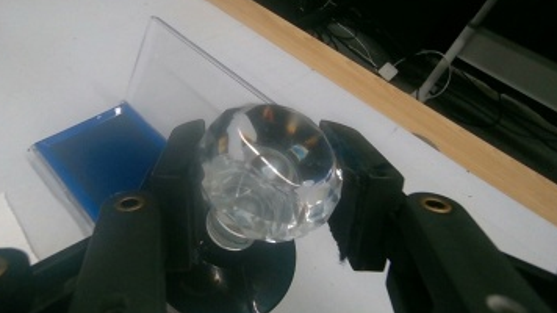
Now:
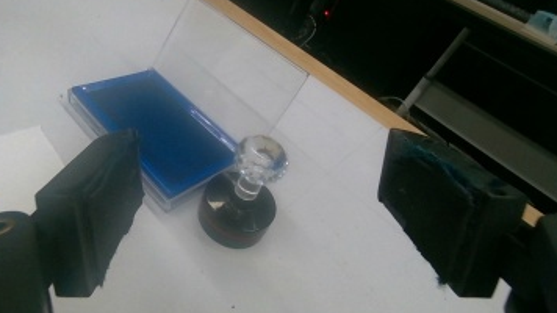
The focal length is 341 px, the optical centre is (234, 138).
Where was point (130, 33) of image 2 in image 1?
[108, 54]
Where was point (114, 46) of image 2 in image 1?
[90, 74]
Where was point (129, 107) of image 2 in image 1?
[96, 157]
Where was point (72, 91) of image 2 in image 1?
[36, 146]
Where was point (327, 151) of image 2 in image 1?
hidden
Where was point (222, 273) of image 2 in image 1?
out of view
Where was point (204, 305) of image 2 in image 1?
out of view
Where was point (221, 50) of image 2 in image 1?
[189, 81]
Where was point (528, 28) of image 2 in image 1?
out of view
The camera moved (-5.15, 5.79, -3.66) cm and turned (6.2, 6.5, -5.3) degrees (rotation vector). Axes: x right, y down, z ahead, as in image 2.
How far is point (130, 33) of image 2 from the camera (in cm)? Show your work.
In image 1: (108, 54)
Lens distortion: small
With the camera's turn undone = (108, 54) rotated by (-6.2, -6.5, 5.3) degrees = (72, 76)
Parallax in x = 72 − 130 = -58 px
Pixels from centre = 72 − 234 = -162 px
Depth = (focal length × move right − pixels from centre × move ahead) ÷ parallax = (341 × (-5.15) − (-162) × (-3.66)) ÷ (-58) = (-1756.15 − 592.92) ÷ (-58) = -2349.07 ÷ (-58) = 40.5 cm
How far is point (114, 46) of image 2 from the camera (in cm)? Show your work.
In image 1: (90, 74)
Lens distortion: small
With the camera's turn undone = (90, 74) rotated by (-6.2, -6.5, 5.3) degrees = (50, 94)
Parallax in x = 50 − 114 = -64 px
Pixels from centre = 50 − 234 = -184 px
Depth = (focal length × move right − pixels from centre × move ahead) ÷ parallax = (341 × (-5.15) − (-184) × (-3.66)) ÷ (-64) = (-1756.15 − 673.44) ÷ (-64) = -2429.59 ÷ (-64) = 38.0 cm
